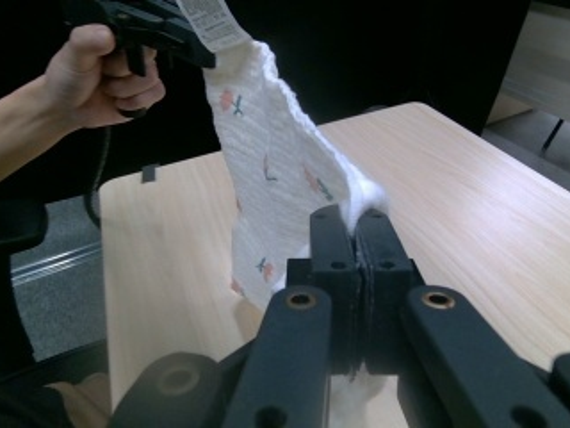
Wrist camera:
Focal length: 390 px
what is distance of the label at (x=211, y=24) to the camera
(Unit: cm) 25.4 cm, roughly.
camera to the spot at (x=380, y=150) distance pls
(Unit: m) Close to 0.624 m.
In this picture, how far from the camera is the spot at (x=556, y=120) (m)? Approximately 1.932 m.
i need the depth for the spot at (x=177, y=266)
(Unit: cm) 46.4 cm.
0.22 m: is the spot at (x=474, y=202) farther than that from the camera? Yes
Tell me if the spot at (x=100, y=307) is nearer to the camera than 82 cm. No
